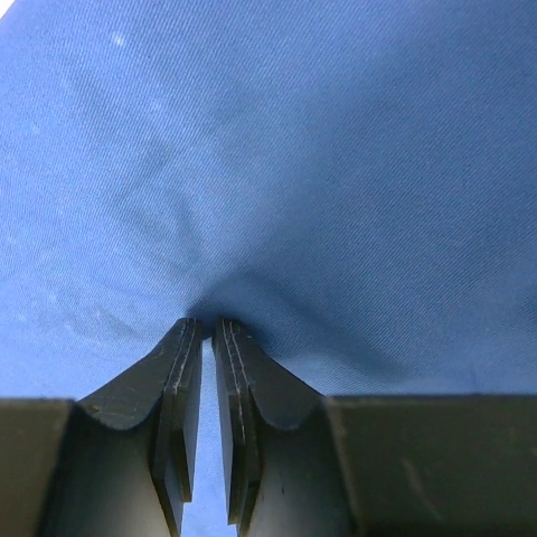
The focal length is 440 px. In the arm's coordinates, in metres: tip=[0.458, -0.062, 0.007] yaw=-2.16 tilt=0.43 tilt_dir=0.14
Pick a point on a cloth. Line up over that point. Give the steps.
Cloth: at (338, 176)
Going straight down, the gripper lands at: (201, 322)
Offset right in the picture ~ 0.037 m
Offset up in the picture ~ 0.056 m
Picture right, in the arm's axes = (cos(yaw), sin(yaw)) = (cos(-2.16), sin(-2.16)) = (-0.556, -0.831)
Picture up, in the arm's axes = (-sin(yaw), cos(yaw)) = (0.831, -0.556)
Move = offset right * picture right + offset up * picture up = 0.037 * (-0.556, -0.831) + 0.056 * (0.831, -0.556) = (0.026, -0.062) m
Goal = tip + move = (0.458, -0.062) + (0.026, -0.062) = (0.484, -0.124) m
Length of the move = sqrt(0.026**2 + (-0.062)**2) = 0.067 m
Lined up before moving (within 0.02 m)? 0.067 >= 0.02, so no
